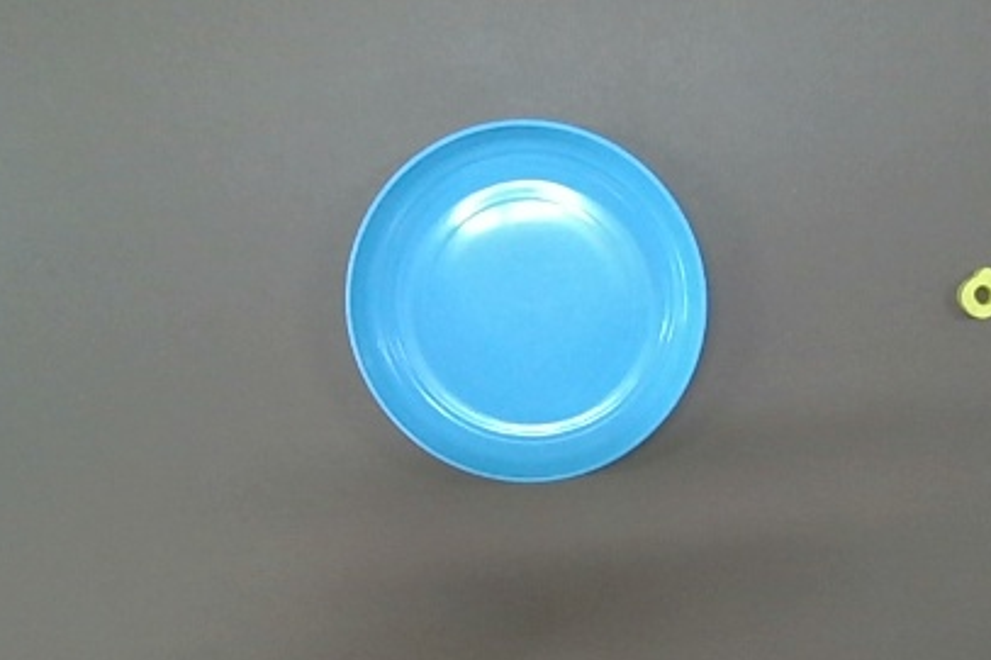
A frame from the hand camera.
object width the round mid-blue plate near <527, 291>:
19.6 centimeters
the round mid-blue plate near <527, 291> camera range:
53.3 centimeters
